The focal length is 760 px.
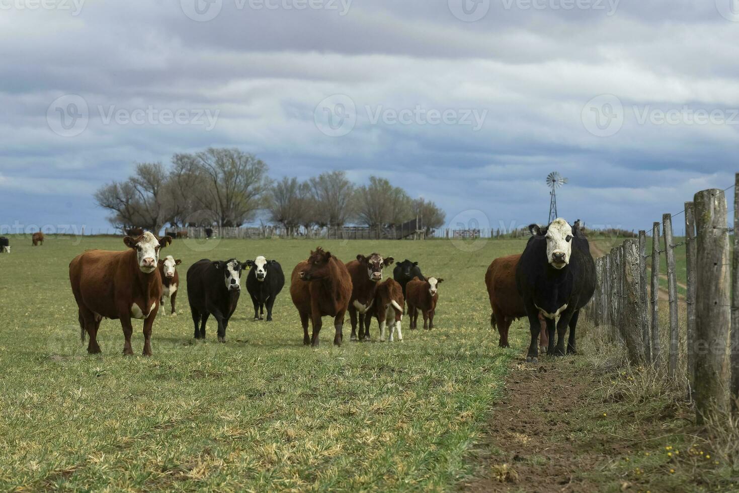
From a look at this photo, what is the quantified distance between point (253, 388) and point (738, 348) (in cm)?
539

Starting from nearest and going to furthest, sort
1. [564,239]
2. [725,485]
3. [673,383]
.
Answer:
[725,485]
[673,383]
[564,239]

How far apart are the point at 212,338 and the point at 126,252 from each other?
4.15 m

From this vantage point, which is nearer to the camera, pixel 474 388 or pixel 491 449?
pixel 491 449

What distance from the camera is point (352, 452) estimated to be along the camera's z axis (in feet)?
19.7

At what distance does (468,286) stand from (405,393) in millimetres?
28586

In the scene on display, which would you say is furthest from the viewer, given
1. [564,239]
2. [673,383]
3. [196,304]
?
[196,304]

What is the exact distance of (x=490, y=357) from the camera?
11.2 m

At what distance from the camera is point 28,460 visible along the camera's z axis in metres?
6.00

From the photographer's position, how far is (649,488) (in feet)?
16.5

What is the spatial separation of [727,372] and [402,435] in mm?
2655

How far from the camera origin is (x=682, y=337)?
8.70 meters

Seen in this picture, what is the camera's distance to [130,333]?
12.8 m

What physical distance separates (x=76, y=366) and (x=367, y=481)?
7.22 metres

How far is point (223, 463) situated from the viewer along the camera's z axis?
5.76 m

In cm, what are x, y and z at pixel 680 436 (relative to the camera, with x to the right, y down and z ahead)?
(243, 148, 591)

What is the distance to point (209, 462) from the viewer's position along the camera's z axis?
579 centimetres

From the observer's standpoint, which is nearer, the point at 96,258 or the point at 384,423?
the point at 384,423

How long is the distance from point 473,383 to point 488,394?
869 mm

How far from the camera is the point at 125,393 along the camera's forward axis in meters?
9.06

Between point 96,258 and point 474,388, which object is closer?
point 474,388

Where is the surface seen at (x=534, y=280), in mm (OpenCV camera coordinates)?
(2461, 514, 11305)

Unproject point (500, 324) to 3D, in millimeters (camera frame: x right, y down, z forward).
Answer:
(2288, 1363, 13203)
